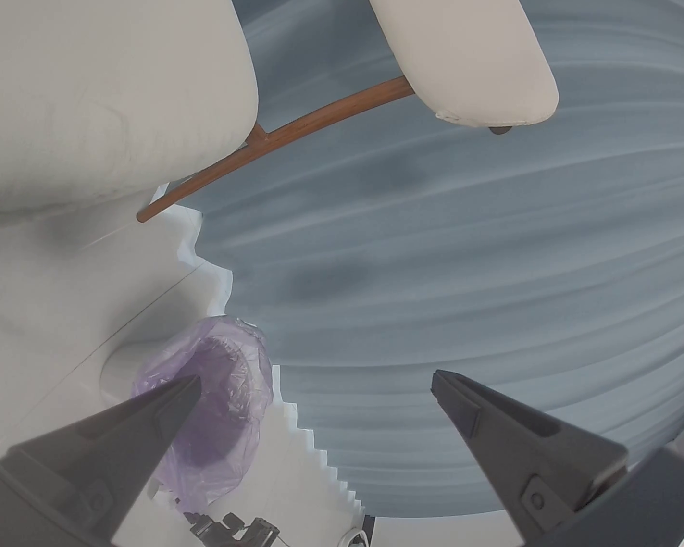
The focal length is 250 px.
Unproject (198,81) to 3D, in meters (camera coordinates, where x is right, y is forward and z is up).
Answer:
(-0.110, 0.142, 0.151)

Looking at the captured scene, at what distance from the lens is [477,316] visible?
0.59 meters

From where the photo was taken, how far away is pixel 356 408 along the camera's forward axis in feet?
2.70

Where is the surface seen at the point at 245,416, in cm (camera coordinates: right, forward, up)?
(-17.0, 40.5, -26.9)

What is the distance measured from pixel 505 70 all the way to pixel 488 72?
1.8 centimetres

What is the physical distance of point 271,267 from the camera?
0.67 meters

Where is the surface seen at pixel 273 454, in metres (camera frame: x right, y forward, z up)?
(-0.234, 0.785, -0.673)

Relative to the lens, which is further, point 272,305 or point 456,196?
point 272,305

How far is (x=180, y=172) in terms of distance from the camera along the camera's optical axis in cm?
15.6

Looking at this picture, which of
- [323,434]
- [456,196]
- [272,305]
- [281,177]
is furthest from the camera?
[323,434]

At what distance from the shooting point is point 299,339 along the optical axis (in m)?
0.73

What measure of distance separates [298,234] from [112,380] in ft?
1.56

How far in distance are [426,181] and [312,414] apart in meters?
0.90

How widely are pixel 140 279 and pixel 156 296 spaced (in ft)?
0.19

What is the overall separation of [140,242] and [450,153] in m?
0.69

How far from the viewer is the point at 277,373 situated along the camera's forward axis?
0.88 m

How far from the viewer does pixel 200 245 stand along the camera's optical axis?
58.8cm

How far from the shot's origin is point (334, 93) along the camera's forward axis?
40.5 cm

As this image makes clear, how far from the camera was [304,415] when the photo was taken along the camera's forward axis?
0.92m

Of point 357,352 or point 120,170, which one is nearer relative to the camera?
point 120,170

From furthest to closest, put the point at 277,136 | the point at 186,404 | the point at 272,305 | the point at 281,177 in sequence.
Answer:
the point at 272,305 → the point at 281,177 → the point at 277,136 → the point at 186,404

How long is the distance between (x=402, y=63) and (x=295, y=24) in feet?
0.79
